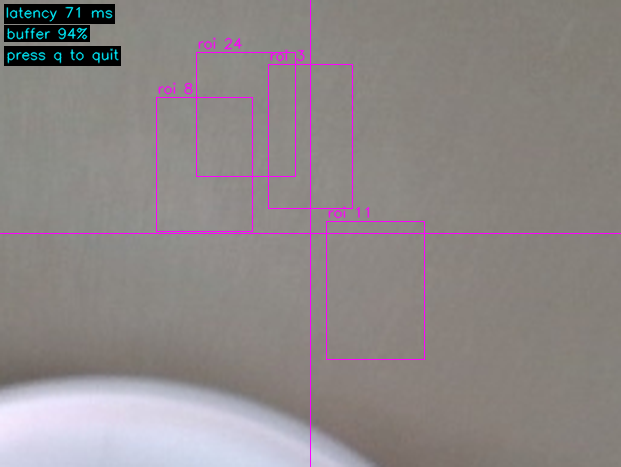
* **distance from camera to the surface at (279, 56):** 8.6 inches
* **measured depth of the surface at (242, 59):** 8.6 inches
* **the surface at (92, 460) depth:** 7.8 inches
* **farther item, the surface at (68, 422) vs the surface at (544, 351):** The surface at (544, 351)
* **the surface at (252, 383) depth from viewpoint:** 8.4 inches
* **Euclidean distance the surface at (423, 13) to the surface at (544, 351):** 3.2 inches
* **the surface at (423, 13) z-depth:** 8.9 inches
